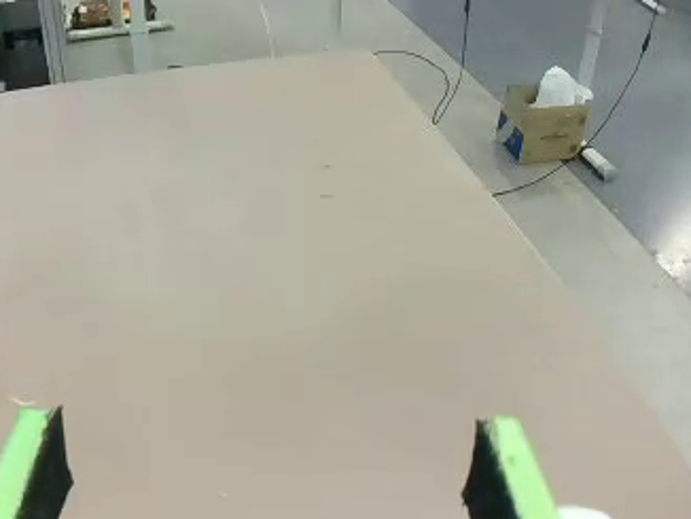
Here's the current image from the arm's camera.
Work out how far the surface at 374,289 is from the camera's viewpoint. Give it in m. ~0.75 m.
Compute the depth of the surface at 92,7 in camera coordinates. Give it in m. ~3.07 m.
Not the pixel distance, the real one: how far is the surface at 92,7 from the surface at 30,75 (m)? ~0.71 m.
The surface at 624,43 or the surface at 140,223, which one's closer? The surface at 140,223.
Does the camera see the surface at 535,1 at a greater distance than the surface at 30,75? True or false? True.
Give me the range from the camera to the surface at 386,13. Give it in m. ~3.49 m.
